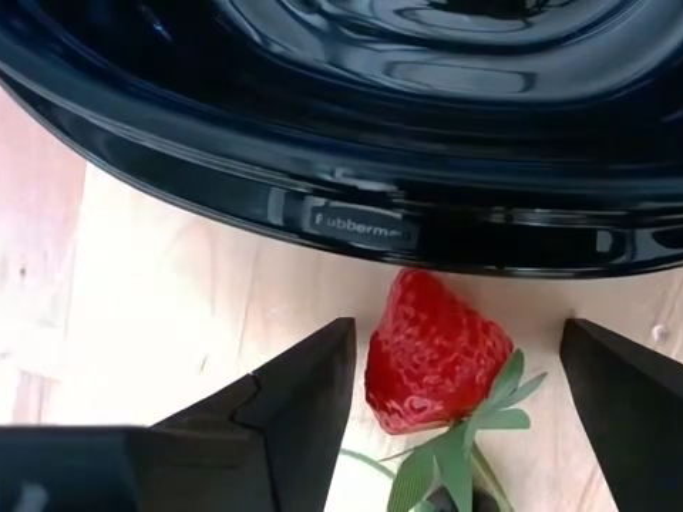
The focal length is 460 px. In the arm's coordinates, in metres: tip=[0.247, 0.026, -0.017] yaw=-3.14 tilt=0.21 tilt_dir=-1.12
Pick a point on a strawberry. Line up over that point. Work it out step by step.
Strawberry: pixel (430, 353)
Going straight down, the gripper lands at: (450, 341)
Gap right in the picture ≈ -0.004 m
Gap up in the picture ≈ 0.003 m
Picture right, in the arm's axes = (cos(yaw), sin(yaw)) = (cos(-3.14), sin(-3.14)) = (-1.000, -0.002)
Picture up, in the arm's axes = (-sin(yaw), cos(yaw)) = (0.002, -1.000)
Move = gap right × picture right + gap up × picture up = -0.004 × (-1.000, -0.002) + 0.003 × (0.002, -1.000) = (0.004, -0.003) m
New position = tip + move = (0.247, 0.026) + (0.004, -0.003) = (0.251, 0.023) m
Distance to move = √(0.004² + (-0.003)²) = 0.005 m
Lined up before moving (within 0.02 m)? 0.005 < 0.02, so yes
